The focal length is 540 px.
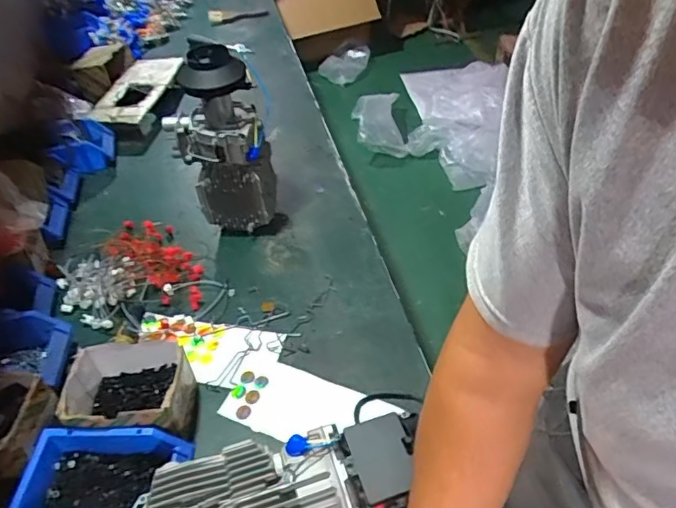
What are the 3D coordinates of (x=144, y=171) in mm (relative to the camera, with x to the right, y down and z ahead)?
(-459, -196, 1268)

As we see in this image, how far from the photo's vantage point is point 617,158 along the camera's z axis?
214 millimetres

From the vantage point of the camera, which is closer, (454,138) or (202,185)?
(202,185)

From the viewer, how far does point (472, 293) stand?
0.365 meters

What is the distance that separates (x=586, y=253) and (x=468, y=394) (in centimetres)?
17.8

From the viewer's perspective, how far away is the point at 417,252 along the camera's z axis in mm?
1937

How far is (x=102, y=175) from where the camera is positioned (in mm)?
1238

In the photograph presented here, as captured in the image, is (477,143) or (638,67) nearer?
(638,67)

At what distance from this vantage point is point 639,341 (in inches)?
9.01

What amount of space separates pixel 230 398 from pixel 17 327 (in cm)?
36.0

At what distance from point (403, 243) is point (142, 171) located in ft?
3.371

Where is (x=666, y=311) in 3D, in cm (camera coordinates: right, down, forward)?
(13.1, 2.3, 21.4)

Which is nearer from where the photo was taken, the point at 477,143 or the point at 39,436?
the point at 39,436

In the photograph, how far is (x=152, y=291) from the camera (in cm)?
93.1

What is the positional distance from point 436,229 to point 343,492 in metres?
1.611

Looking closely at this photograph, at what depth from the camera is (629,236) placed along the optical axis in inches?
8.78

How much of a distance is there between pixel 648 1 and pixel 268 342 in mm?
725

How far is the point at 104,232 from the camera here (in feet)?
3.669

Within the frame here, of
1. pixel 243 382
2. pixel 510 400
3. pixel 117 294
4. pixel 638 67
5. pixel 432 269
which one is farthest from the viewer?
pixel 432 269

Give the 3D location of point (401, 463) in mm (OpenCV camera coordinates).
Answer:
(61, 199, 510)

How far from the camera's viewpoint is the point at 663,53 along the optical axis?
19.3 cm

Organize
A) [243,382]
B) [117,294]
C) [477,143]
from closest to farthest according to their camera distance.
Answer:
1. [243,382]
2. [117,294]
3. [477,143]

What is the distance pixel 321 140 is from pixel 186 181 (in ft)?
1.061
